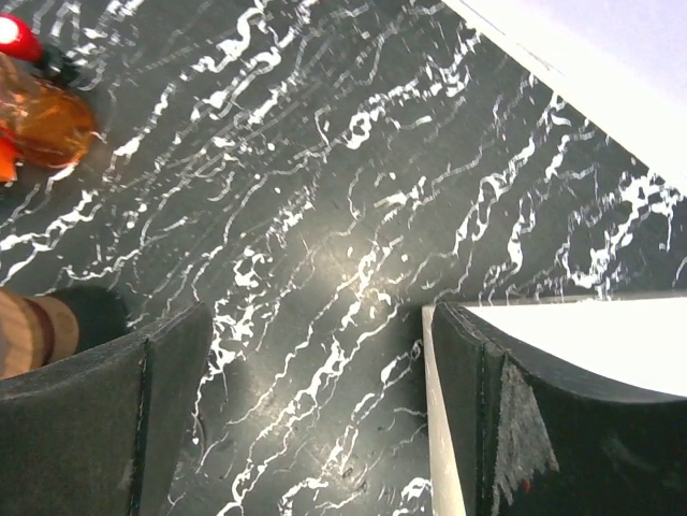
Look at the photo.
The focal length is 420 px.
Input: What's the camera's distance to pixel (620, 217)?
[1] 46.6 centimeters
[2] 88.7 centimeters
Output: 1
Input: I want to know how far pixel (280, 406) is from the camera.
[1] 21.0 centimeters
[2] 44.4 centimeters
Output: 2
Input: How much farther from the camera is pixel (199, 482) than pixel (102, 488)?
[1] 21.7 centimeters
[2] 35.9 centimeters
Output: 2
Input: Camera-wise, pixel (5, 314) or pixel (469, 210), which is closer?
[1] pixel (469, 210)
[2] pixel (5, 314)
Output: 2
